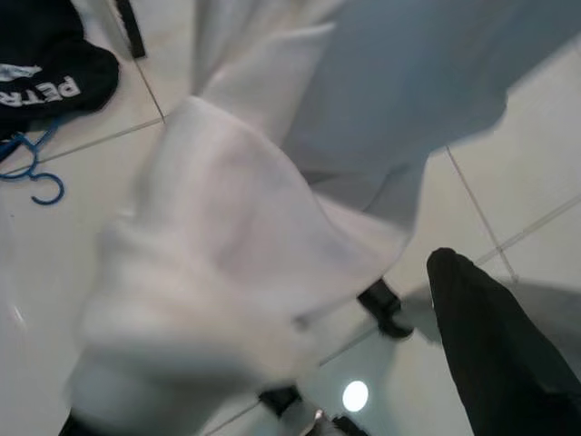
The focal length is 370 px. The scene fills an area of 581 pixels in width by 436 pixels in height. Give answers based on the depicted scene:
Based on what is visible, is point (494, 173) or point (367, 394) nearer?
point (367, 394)

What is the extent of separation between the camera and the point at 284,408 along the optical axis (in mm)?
612

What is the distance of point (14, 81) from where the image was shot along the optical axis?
579 millimetres

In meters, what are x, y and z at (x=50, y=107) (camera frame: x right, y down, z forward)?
(-0.401, -0.181, 0.599)

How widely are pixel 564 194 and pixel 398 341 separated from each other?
61.5cm

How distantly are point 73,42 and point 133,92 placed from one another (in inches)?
4.65

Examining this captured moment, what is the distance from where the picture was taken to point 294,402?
2.043 feet

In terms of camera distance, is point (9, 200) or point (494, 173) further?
point (494, 173)

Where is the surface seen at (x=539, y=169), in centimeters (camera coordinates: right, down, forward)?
(63.2, -12.3, 92.9)

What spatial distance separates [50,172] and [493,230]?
3.016 feet

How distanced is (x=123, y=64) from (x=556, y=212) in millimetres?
1054

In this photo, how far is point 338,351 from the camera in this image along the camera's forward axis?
689mm

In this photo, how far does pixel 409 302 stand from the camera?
585 mm

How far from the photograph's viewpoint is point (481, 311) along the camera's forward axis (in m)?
0.077

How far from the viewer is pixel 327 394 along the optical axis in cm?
67.9

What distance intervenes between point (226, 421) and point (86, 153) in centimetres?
52.6

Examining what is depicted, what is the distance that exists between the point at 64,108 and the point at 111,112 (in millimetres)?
72

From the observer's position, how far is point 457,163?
2.805ft

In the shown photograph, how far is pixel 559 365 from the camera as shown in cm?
6.5

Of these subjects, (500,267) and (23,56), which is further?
(500,267)

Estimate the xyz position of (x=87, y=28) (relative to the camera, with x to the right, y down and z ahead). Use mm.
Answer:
(-377, -346, 666)
